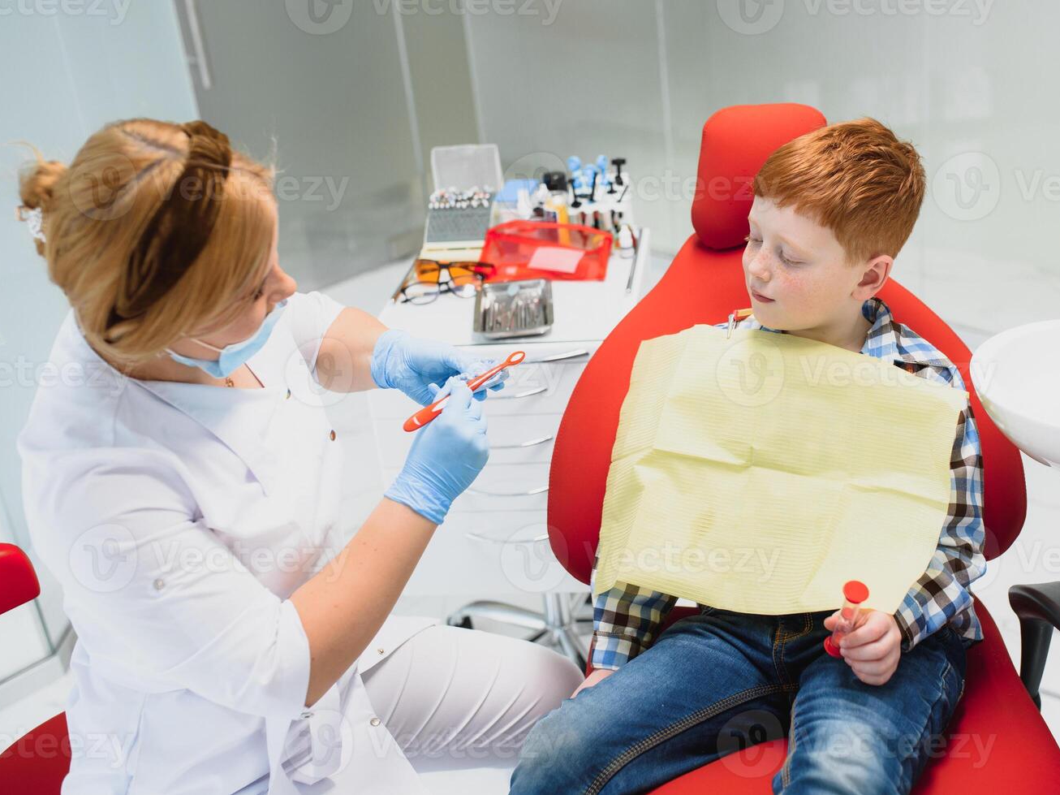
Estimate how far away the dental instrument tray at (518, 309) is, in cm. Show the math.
Edge pixels: (473, 311), (554, 311)
Actual size ≈ 15.9 cm
Size in the image = 554 - 473 = 81 px
Focal length ≈ 960 px
Depth = focal length · actual size / size in the image = 960 · 15.9 / 81 = 188.4 cm
